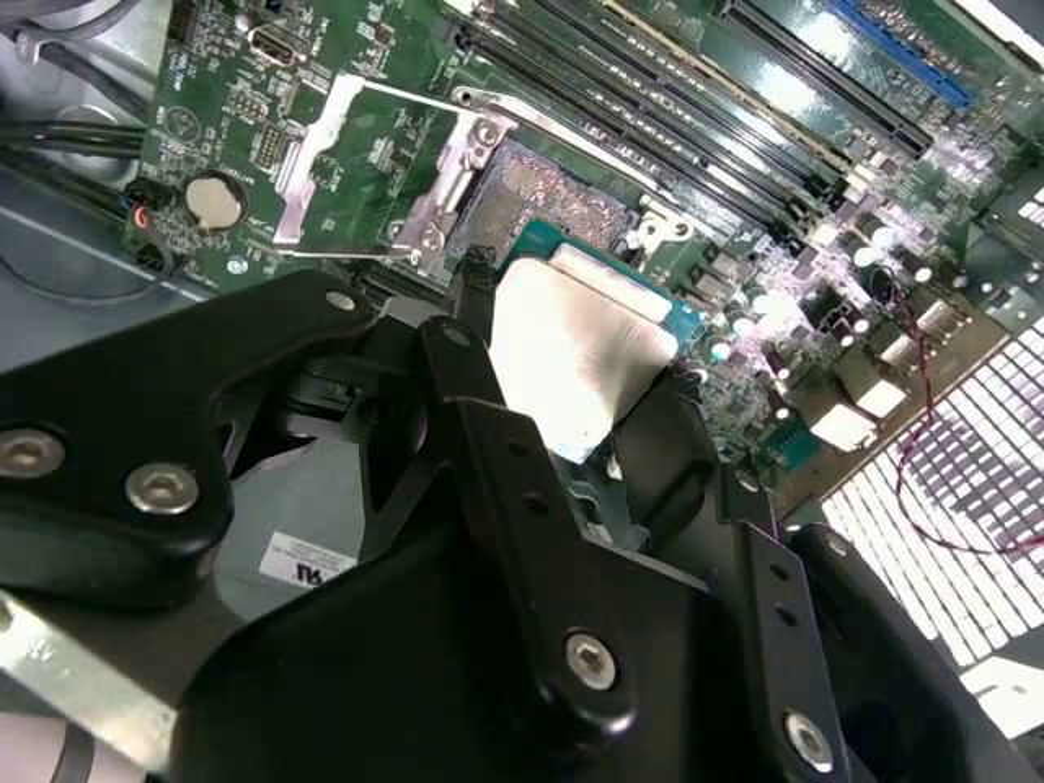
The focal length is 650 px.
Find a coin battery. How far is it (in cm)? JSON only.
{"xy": [212, 199], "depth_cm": 24.1}
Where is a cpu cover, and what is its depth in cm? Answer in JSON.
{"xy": [366, 162], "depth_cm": 23.8}
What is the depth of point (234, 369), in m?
0.08
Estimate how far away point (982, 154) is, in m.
0.23
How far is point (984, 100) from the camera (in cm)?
20.0
